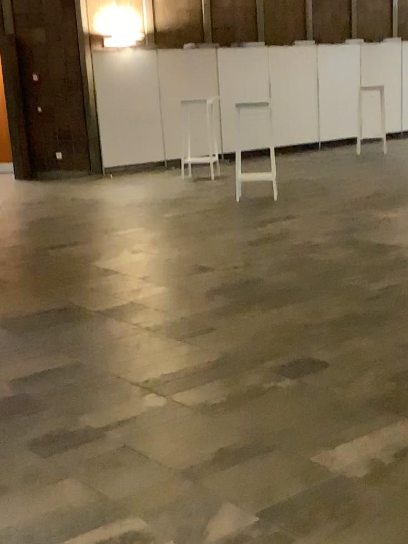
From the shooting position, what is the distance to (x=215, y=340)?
4.96 m

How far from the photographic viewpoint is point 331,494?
126 inches

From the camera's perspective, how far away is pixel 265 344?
484cm

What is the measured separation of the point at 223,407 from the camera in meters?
4.06

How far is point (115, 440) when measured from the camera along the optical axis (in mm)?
3800

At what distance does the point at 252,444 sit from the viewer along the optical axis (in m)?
3.66

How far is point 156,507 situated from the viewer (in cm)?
320
